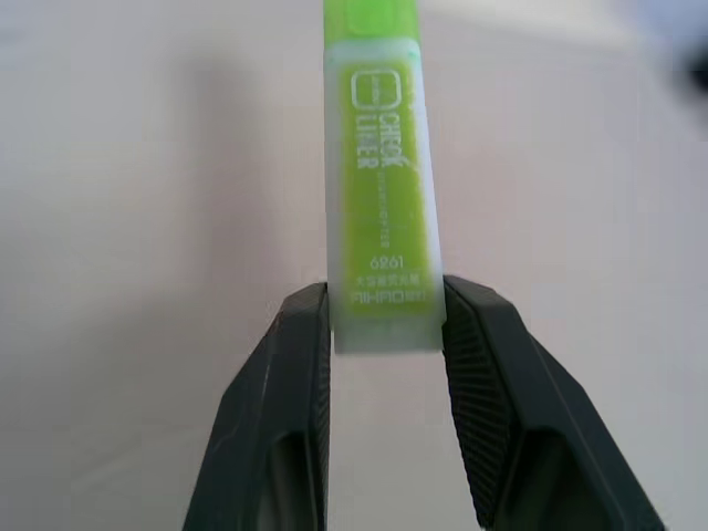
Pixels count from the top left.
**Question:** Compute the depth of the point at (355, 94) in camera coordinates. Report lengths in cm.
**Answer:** I'd estimate 9.4 cm.

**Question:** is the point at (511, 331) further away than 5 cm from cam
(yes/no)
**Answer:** Yes.

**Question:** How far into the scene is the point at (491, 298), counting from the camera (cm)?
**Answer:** Looks like 7.7 cm.

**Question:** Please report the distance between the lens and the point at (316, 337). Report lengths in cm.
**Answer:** Roughly 6.9 cm from the viewpoint.

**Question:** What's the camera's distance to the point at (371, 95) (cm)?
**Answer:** Approximately 9.4 cm.

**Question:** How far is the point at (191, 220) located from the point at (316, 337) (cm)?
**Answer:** Roughly 9.4 cm.

